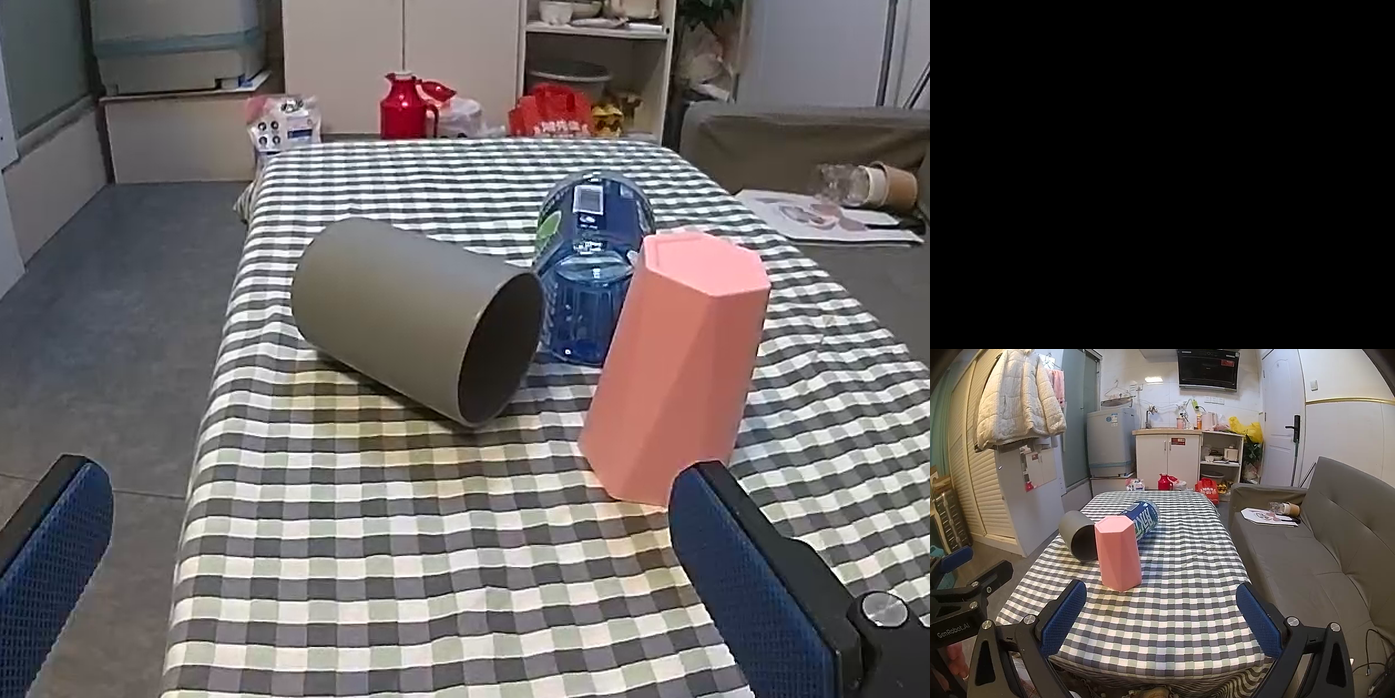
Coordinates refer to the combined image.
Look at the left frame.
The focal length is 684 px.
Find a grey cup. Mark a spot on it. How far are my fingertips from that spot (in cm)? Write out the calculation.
Where the fingertips would meet: pixel (388, 448), depth: about 13.1 cm
Grey cup: pixel (420, 319), depth: about 27.1 cm
Ahead = object depth - fingertip depth = 27.1 - 13.1 = 14.0 cm
Right of the fingertips: about 1.3 cm
Down from the fingertips: about -1.6 cm
Straight-line distance = sqrt(ahead^2 + right^2 + down^2) = sqrt(14.0^2 + 1.3^2 + (-1.6)^2) = 14.2 cm
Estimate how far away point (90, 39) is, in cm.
187.6
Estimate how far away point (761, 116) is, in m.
1.037
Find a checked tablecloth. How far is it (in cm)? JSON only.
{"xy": [470, 599], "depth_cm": 21.2}
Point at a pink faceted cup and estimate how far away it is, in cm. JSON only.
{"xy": [675, 366], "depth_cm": 22.2}
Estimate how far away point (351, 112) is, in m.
2.008
